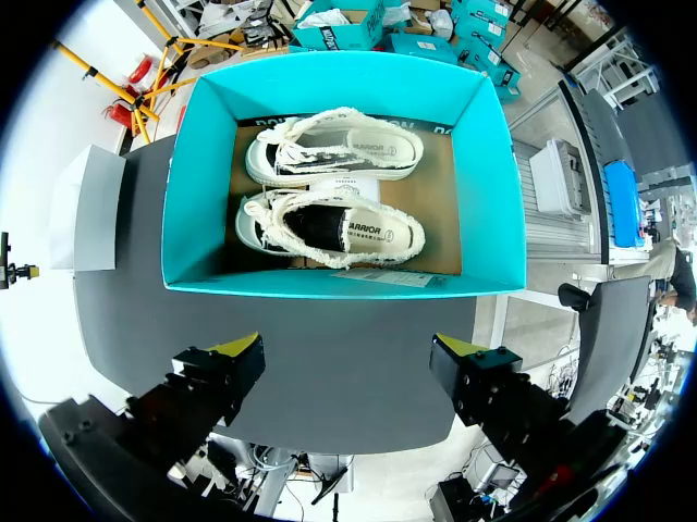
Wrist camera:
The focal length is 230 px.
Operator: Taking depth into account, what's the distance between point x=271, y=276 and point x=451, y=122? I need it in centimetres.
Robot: Just about 37.2cm.
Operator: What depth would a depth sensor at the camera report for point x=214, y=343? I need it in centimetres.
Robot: Roughly 34.7cm from the viewpoint.
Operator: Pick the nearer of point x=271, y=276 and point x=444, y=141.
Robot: Point x=271, y=276.
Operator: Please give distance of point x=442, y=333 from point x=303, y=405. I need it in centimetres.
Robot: About 28.0cm, straight-line.
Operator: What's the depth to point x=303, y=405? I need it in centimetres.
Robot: The depth is 35.1cm.
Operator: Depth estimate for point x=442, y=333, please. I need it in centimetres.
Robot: 35.3cm, roughly.
